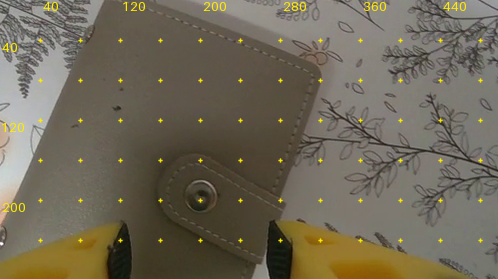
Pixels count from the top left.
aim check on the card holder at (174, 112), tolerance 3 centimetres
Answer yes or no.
yes

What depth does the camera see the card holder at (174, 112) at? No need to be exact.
The camera is 13 centimetres from the card holder at (174, 112).

